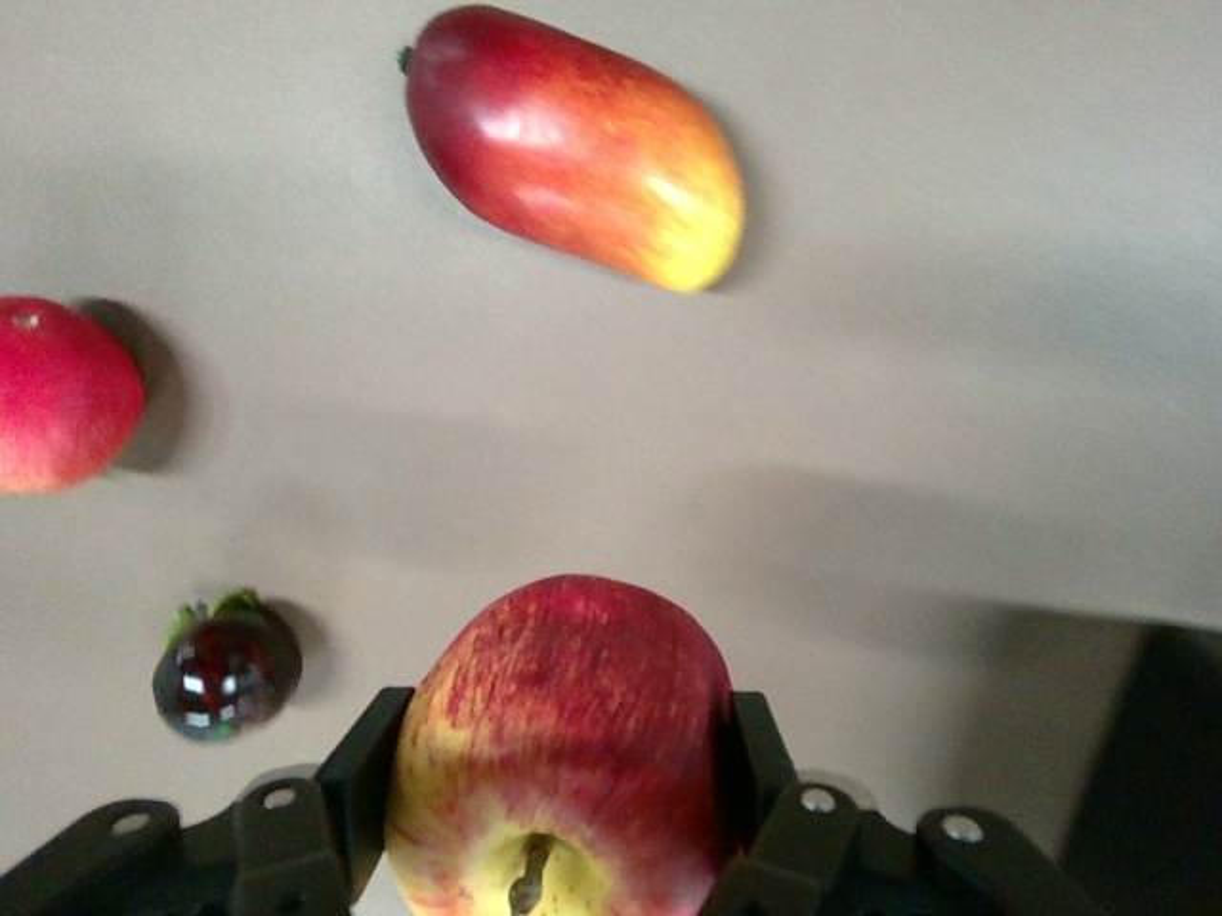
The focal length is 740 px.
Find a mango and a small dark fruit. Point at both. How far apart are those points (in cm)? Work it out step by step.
Mango: pixel (575, 144), depth: about 22.3 cm
Small dark fruit: pixel (226, 674), depth: about 32.0 cm
Gap across the image: about 24.5 cm
Depth gap = 32.0 - 22.3 = 9.7 cm
Total distance = sqrt(gap across the image^2 + depth gap^2) = sqrt(24.5^2 + 9.7^2) = 26.4 cm
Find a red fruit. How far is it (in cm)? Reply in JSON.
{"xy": [58, 392], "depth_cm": 28.3}
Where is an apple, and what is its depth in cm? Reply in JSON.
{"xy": [564, 670], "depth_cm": 13.2}
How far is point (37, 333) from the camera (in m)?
0.283
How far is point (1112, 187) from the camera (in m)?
0.248
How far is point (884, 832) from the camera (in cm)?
11.3
